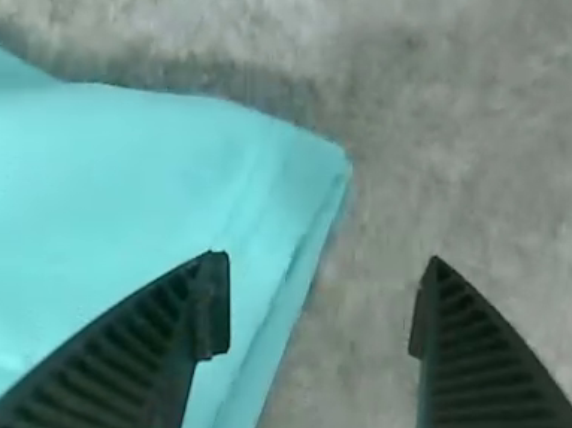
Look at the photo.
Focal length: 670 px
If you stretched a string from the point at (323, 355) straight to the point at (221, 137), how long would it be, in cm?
Approximately 7 cm
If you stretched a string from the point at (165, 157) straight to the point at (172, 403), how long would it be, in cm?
Approximately 7 cm
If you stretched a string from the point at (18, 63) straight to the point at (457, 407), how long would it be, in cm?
Approximately 12 cm
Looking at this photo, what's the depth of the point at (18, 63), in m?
Approximately 0.16 m
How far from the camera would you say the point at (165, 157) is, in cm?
Approximately 17 cm
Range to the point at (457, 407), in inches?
Approximately 4 in
